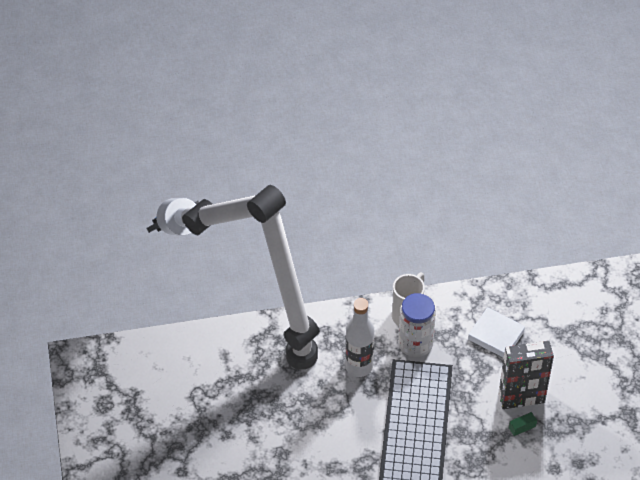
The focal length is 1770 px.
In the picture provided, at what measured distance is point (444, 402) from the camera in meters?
3.735

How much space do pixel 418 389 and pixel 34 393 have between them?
4.390 feet

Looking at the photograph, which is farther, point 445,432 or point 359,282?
point 359,282

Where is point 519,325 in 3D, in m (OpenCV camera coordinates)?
(0.434, 0.186, 3.847)

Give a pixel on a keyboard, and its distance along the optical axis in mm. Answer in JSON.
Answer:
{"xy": [416, 421], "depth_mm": 3710}

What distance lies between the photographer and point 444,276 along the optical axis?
490.6cm

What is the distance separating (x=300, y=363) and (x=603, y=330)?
2.198 feet

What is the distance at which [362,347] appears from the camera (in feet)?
12.146

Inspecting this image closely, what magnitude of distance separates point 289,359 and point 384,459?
0.311m

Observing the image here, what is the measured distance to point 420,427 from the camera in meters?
3.698

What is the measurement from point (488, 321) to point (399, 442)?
0.362 meters

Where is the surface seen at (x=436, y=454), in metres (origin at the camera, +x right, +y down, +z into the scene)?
(0.241, 0.444, 3.659)

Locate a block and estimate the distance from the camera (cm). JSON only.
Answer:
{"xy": [522, 424], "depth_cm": 368.8}

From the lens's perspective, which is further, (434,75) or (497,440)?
(434,75)

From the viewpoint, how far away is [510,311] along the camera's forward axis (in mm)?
3895

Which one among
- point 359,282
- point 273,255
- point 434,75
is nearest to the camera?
point 273,255

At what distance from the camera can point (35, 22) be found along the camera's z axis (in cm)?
549.0

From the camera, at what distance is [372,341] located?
3710 mm

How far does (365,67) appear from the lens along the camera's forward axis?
17.637 ft
